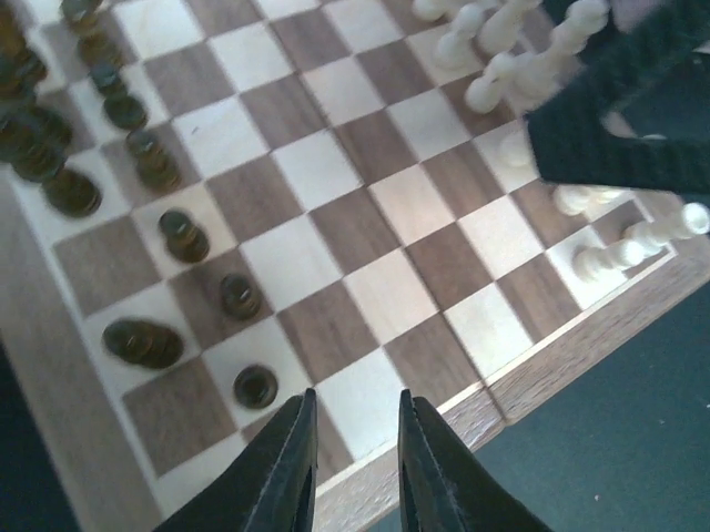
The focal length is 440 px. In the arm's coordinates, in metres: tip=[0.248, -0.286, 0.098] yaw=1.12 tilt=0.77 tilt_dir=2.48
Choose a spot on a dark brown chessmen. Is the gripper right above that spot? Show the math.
Dark brown chessmen: at (255, 385)
Spot straight below the gripper: (325, 413)
Error right in the image ≈ -0.025 m
Error up in the image ≈ 0.010 m
Image right, in the arm's axes = (cos(yaw), sin(yaw)) = (cos(1.12), sin(1.12)) = (0.436, 0.900)
Image up, in the arm's axes = (-sin(yaw), cos(yaw)) = (-0.900, 0.436)
Move = error right × image right + error up × image up = -0.025 × (0.436, 0.900) + 0.010 × (-0.900, 0.436) = (-0.020, -0.018) m
New position = tip + move = (0.248, -0.286) + (-0.020, -0.018) = (0.228, -0.304) m
Distance to move = √((-0.020)² + (-0.018)²) = 0.027 m
Lined up (within 0.02 m)? 0.027 ≥ 0.02, so no
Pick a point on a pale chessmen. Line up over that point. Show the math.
Pale chessmen: at (484, 93)
Spot straight below the gripper: (325, 413)
Error right in the image ≈ 0.068 m
Error up in the image ≈ 0.140 m
Image right, in the arm's axes = (cos(yaw), sin(yaw)) = (cos(1.12), sin(1.12)) = (0.436, 0.900)
Image up, in the arm's axes = (-sin(yaw), cos(yaw)) = (-0.900, 0.436)
Move = error right × image right + error up × image up = 0.068 × (0.436, 0.900) + 0.140 × (-0.900, 0.436) = (-0.096, 0.122) m
New position = tip + move = (0.248, -0.286) + (-0.096, 0.122) = (0.152, -0.164) m
Distance to move = √((-0.096)² + 0.122²) = 0.155 m
Already lined up (within 0.02 m)? 0.155 ≥ 0.02, so no
